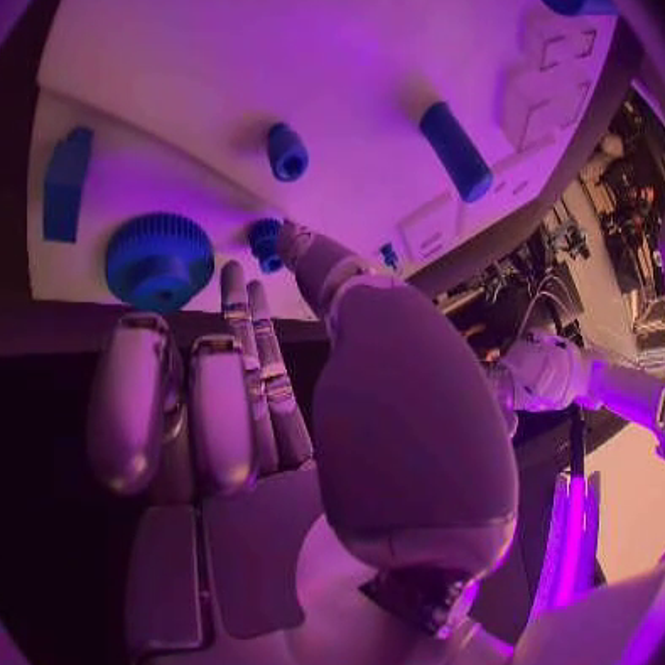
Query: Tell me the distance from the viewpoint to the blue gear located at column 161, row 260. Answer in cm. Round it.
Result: Around 9 centimeters.
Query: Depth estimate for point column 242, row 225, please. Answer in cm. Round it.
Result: About 11 centimeters.
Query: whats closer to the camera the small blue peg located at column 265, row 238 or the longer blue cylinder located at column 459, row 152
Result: I'd say the longer blue cylinder.
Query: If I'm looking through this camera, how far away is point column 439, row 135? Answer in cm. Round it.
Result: 8 centimeters or so.
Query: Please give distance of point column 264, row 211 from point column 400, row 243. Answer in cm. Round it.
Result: About 16 centimeters, straight-line.
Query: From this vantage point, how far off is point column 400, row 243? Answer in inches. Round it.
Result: It's about 9 inches away.
